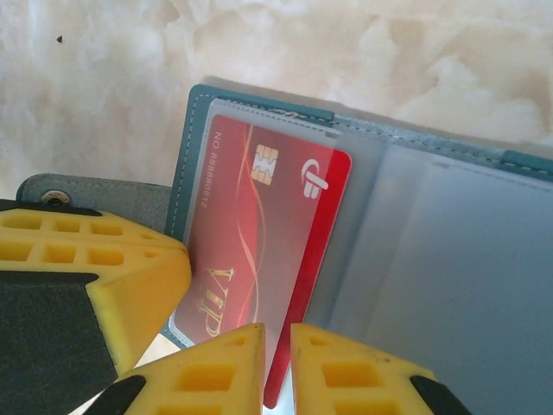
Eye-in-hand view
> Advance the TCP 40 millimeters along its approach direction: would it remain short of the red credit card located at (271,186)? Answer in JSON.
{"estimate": false}
